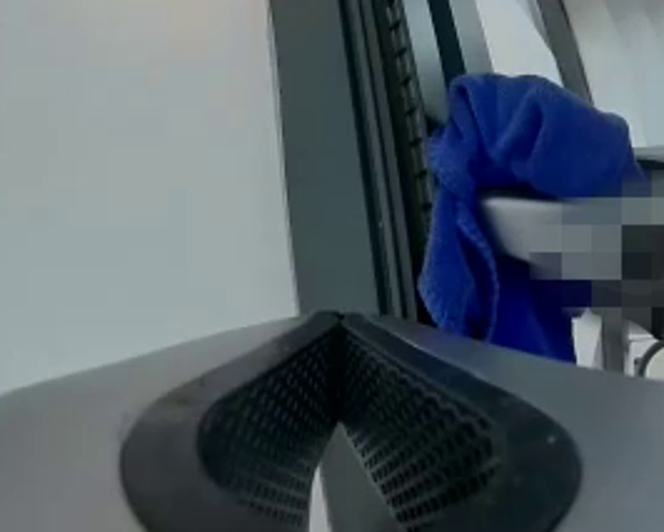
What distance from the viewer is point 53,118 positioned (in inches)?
4.62

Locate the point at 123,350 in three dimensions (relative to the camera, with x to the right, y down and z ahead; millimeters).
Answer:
(-82, 38, 147)

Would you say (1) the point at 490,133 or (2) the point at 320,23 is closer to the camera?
(1) the point at 490,133

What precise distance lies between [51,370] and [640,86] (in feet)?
10.717

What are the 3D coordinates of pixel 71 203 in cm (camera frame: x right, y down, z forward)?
(-9.9, -1.8, 12.7)

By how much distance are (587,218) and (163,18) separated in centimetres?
19.8

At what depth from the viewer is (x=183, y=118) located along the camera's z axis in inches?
6.25

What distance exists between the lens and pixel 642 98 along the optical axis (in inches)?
81.11

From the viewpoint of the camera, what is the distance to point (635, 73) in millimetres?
2044

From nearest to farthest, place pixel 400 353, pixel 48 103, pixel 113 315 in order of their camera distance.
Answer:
pixel 400 353 → pixel 48 103 → pixel 113 315

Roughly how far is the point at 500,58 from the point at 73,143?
30.30 inches

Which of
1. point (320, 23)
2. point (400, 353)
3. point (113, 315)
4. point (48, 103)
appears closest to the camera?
point (400, 353)

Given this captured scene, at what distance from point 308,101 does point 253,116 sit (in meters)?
0.031

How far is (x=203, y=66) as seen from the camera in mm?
163

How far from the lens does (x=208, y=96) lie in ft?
0.549

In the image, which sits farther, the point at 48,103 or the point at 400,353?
the point at 48,103

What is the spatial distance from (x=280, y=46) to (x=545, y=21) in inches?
77.20

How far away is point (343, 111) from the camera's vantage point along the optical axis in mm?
174

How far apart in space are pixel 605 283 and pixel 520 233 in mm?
35

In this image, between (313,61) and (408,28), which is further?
(313,61)

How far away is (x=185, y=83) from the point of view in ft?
0.518

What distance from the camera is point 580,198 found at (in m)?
0.112

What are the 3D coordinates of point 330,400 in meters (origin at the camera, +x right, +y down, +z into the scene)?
(0.000, 0.039, 0.114)
